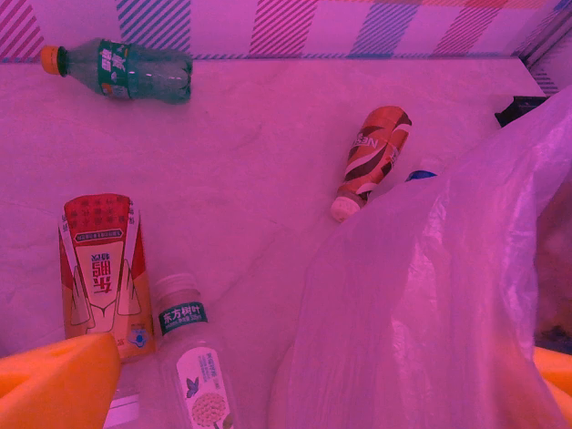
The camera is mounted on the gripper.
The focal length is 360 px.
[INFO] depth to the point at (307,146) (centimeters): 47.4
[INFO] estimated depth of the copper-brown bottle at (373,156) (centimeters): 42.6
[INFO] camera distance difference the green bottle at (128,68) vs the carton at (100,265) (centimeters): 11.1
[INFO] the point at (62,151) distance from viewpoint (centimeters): 38.3
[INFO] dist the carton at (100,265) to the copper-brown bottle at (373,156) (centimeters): 31.0
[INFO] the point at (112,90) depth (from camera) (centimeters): 40.1
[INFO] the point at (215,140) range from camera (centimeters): 44.0
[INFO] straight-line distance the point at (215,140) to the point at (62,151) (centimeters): 16.9
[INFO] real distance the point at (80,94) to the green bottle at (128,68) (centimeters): 8.0
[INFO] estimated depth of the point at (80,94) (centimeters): 42.0
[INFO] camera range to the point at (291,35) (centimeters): 53.2
